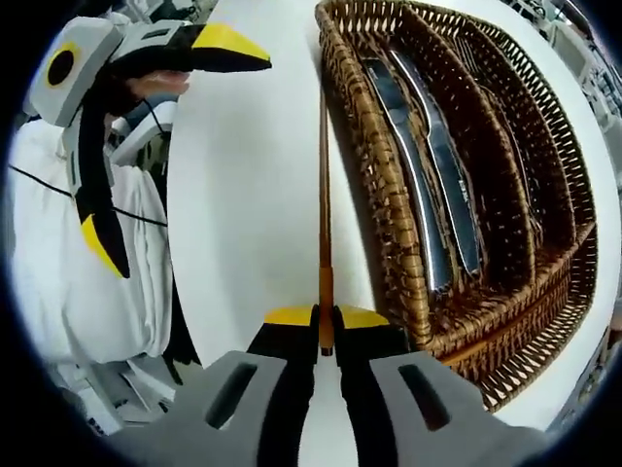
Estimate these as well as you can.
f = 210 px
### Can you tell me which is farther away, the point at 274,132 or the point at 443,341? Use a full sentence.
In this photo, of the point at 274,132 and the point at 443,341, the more distant one is the point at 274,132.

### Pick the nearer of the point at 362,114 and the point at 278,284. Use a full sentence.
Between the point at 362,114 and the point at 278,284, the one that comes first in depth is the point at 362,114.

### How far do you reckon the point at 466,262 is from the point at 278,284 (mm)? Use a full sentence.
The distance of the point at 466,262 from the point at 278,284 is about 124 millimeters.

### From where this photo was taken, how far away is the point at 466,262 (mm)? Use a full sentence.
Relative to the camera, the point at 466,262 sits at a depth of 109 millimeters.

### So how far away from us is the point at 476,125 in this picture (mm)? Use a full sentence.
The image puts the point at 476,125 at a depth of 98 millimeters.

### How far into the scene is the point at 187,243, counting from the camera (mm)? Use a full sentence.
The point at 187,243 is at a depth of 135 millimeters.

